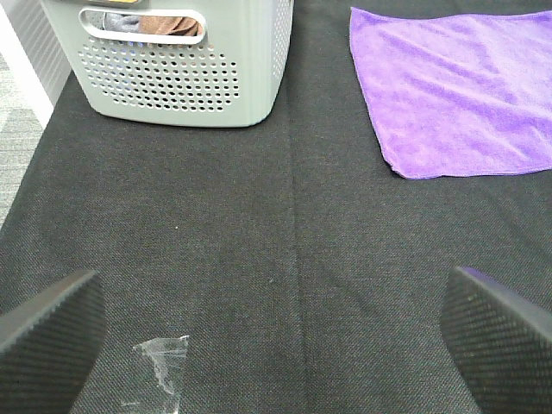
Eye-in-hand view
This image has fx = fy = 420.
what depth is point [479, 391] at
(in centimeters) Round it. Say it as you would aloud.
Ten centimetres
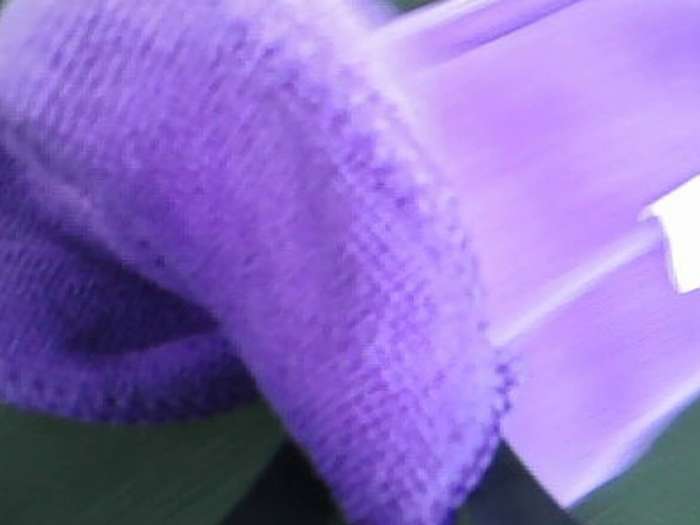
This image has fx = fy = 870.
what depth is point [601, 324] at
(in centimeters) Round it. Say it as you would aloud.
Twenty-four centimetres
